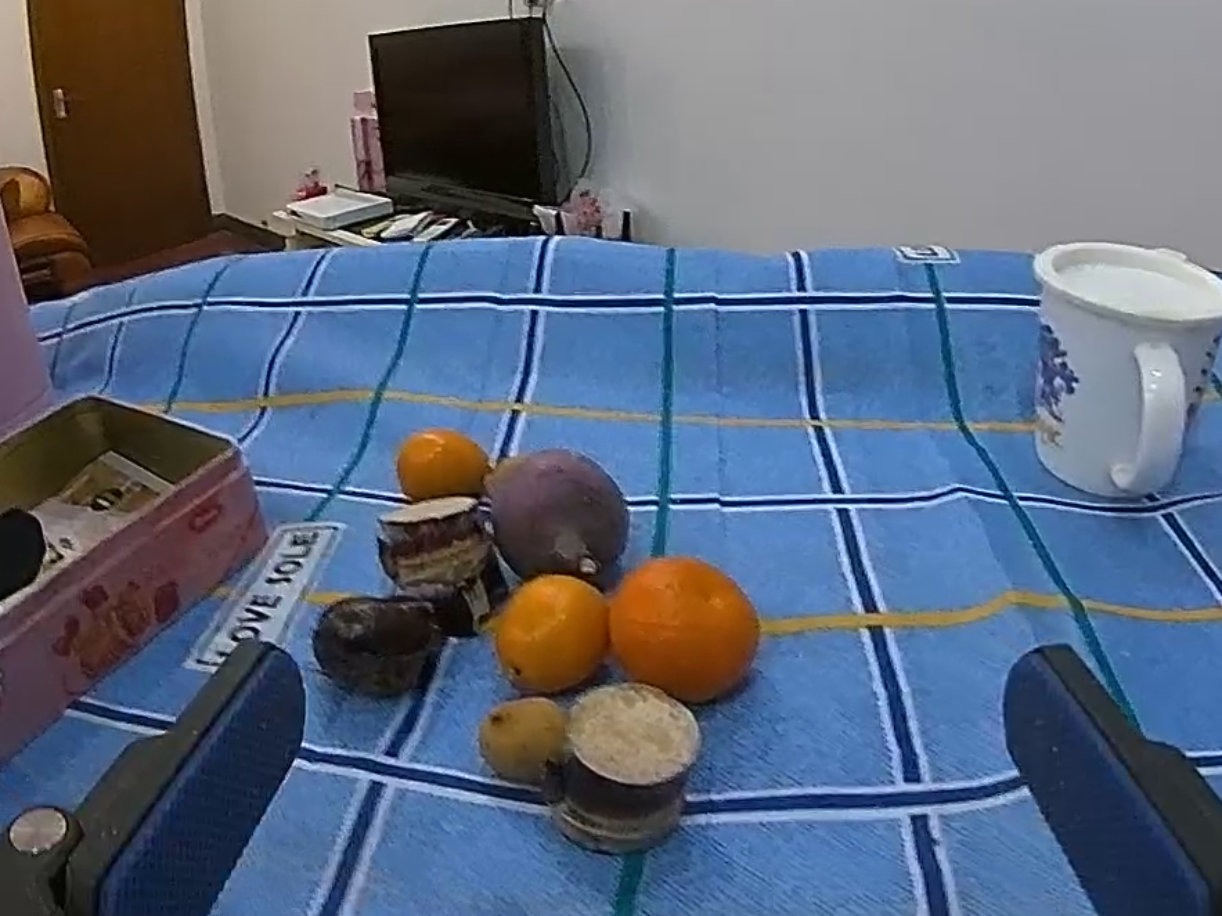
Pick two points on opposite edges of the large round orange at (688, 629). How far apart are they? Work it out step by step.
Physical size ~ 4.8 cm
Edge pixels: (613, 596), (754, 658)
Size in pixels = sqrt((754 - 613)**2 + (658 - 596)**2) = 154 px
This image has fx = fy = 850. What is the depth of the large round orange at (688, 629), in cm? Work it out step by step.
Distance = focal length * physical size / size in pixels = 850 * 4.8 / 154 = 26.5 cm
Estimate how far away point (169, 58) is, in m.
3.676
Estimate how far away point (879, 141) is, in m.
1.418
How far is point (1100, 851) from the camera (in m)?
0.077
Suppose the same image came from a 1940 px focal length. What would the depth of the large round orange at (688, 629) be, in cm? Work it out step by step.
Distance = focal length * physical size / size in pixels = 1940 * 4.8 / 154 = 60.5 cm
